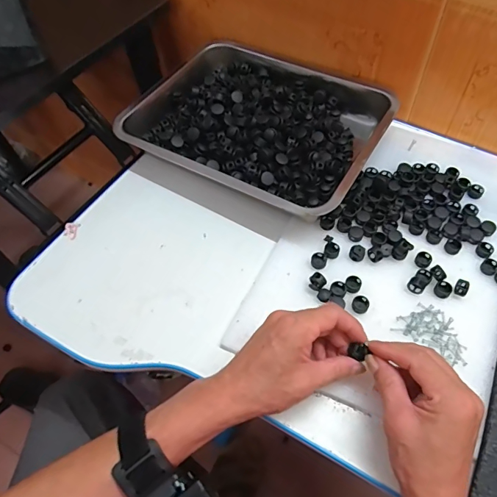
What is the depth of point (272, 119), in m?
0.529
